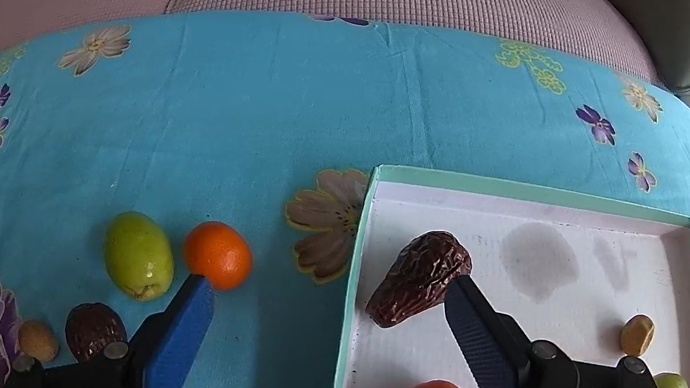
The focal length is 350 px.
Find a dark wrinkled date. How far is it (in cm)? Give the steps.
Position in the image: (417, 271)
Edge pixels: (376, 324), (457, 238)
Size in the image = sqrt((457 - 376)^2 + (324 - 238)^2) = 118 px
Actual size: about 5.5 cm
Distance = focal length * actual size / size in the image = 350 * 5.5 / 118 = 16.3 cm
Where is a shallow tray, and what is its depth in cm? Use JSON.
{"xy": [528, 188], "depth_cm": 17.8}
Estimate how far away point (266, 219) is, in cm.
19.9
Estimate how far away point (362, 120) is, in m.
0.240
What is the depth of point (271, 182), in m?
0.212
